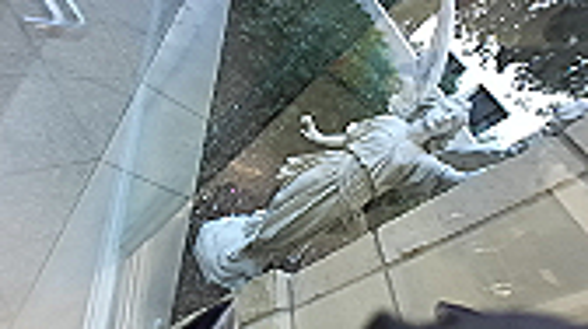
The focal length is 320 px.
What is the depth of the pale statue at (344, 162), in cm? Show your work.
Real size ≈ 101.0 cm
Edges: (200, 235), (466, 102)
Size in the image = sqrt((466 - 200)^2 + (235 - 102)^2) = 297 px
Distance from the camera = focal length * real size / size in the image = 320 * 101.0 / 297 = 108.8 cm
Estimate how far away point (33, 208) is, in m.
1.351
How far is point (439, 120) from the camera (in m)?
1.002
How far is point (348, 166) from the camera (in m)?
0.996
